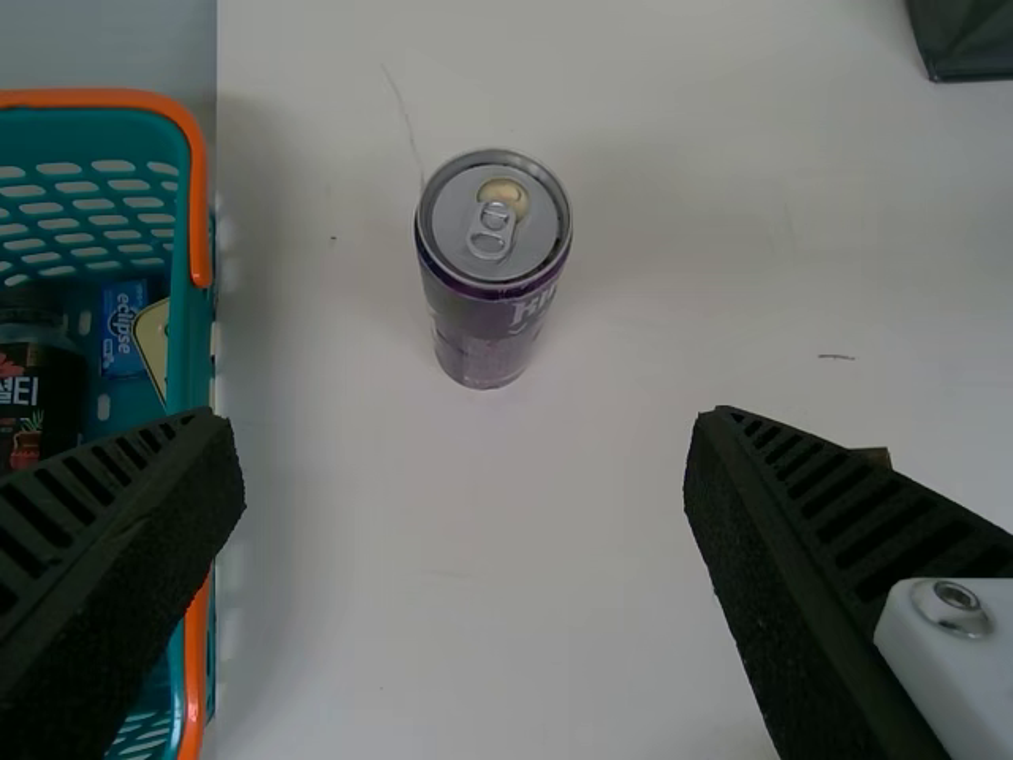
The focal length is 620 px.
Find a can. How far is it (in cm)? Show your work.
Pixel: (494, 230)
Edges: (421, 269), (561, 269)
Apparent span = 561 − 421 = 140 px
Physical span ≈ 5.0 cm
Depth = focal length × physical span ÷ apparent span = 620 × 5.0 ÷ 140 = 22.1 cm
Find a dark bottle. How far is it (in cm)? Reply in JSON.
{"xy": [40, 360], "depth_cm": 42.5}
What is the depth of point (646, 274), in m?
0.378
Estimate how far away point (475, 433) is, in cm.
34.8
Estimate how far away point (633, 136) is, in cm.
40.0
